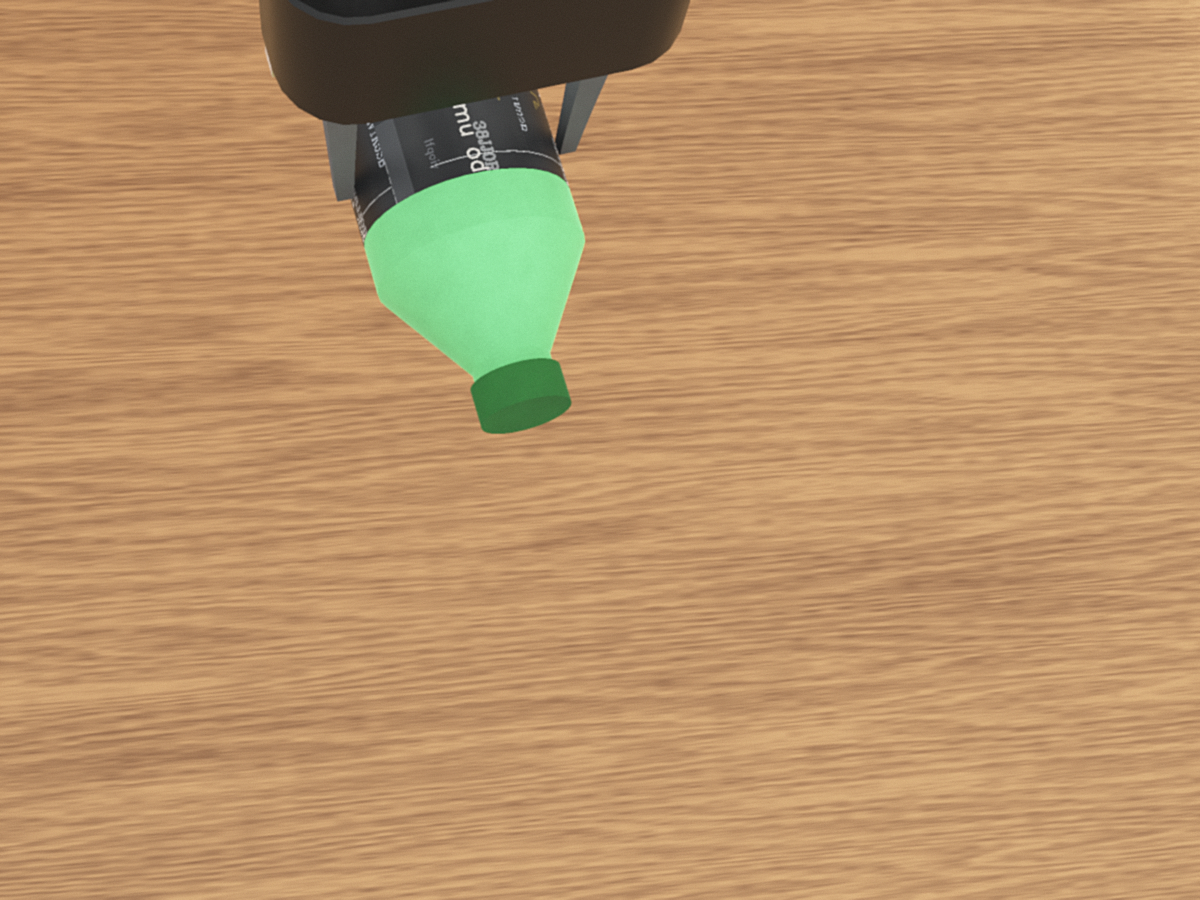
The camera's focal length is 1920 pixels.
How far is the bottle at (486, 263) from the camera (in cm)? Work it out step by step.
Physical size ≈ 6.8 cm
Edges: (378, 295), (583, 236)
Apparent size = sqrt((583 - 378)^2 + (295 - 236)^2) = 213 px
Distance from the camera = focal length * physical size / apparent size = 1920 * 6.8 / 213 = 61.3 cm
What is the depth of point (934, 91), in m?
1.610
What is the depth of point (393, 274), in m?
0.606
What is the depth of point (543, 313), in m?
0.609
